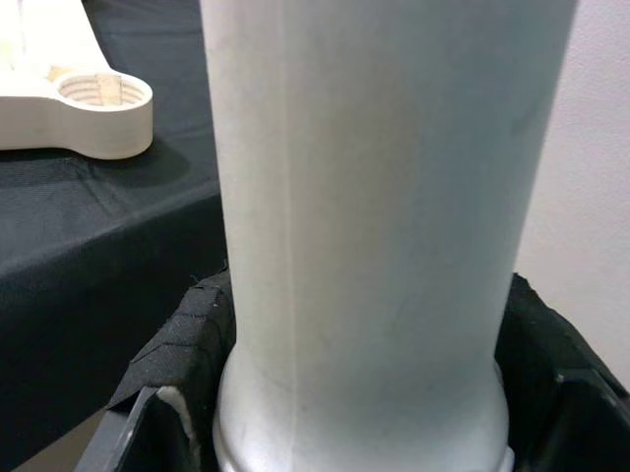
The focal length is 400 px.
distance camera to pixel (594, 130): 0.369 m.
sensor-to-pixel (575, 242) distance: 0.416 m.
pixel (180, 182) vs pixel (477, 438) closest: Pixel (477, 438).
measured depth of pixel (583, 210): 0.401 m.
pixel (229, 404) camera depth: 0.065 m.
